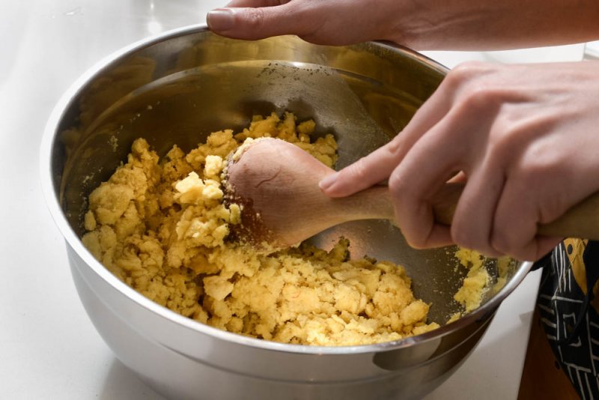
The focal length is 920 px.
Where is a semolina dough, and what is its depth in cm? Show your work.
Pixel: (232, 275)
Endpoints: (94, 191), (430, 329)
Size in the image = sqrt((430 - 94)**2 + (329 - 191)**2) = 363 px
True size ~ 22.7 cm
Distance = focal length * true size / size in the image = 920 * 22.7 / 363 = 57.5 cm
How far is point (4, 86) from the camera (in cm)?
67.9
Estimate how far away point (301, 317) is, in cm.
56.6
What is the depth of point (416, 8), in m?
0.59
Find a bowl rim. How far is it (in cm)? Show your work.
Pixel: (185, 320)
Endpoints: (43, 136), (454, 331)
Size in the image = sqrt((454 - 43)**2 + (331 - 136)**2) = 455 px
True size ~ 22.7 cm
Distance = focal length * true size / size in the image = 920 * 22.7 / 455 = 45.9 cm
